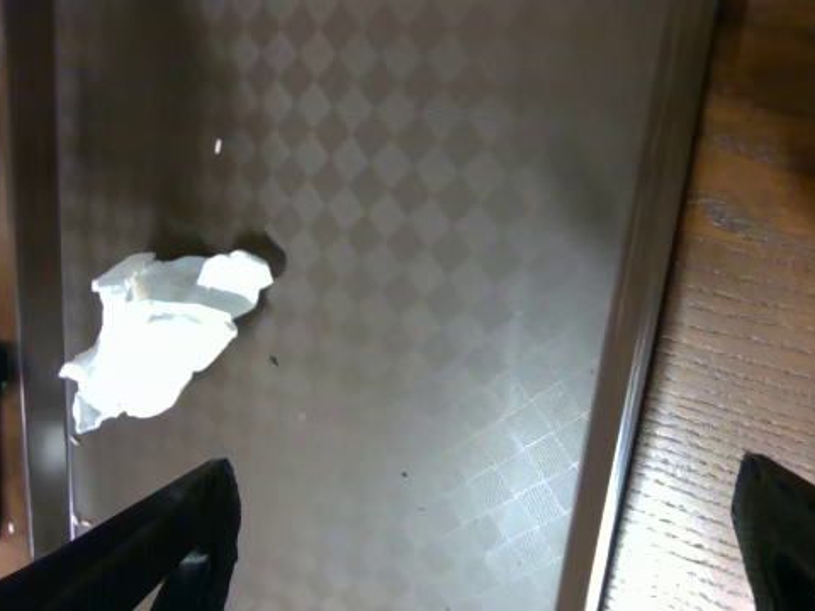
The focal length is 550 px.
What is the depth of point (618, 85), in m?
0.158
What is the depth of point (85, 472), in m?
0.291
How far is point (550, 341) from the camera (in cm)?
17.7
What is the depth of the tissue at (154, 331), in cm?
22.0
